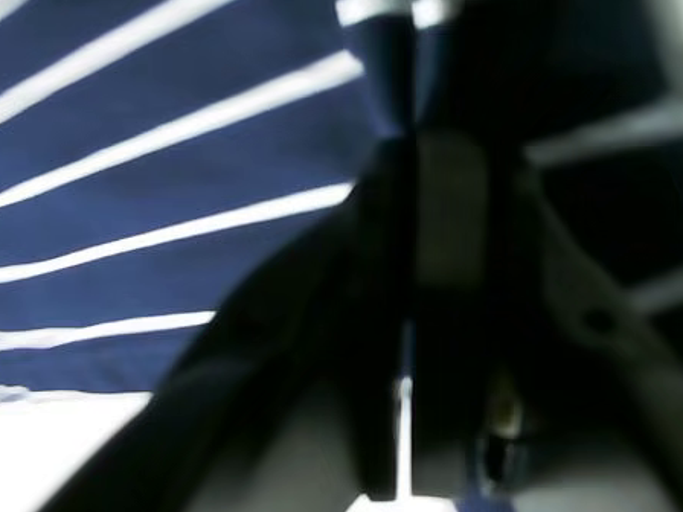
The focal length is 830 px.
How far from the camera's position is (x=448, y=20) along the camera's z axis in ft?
0.407

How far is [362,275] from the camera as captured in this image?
0.305 feet

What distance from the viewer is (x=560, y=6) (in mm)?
123

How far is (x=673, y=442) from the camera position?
67mm

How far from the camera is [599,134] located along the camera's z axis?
0.406 feet

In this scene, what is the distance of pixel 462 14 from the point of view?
4.87 inches
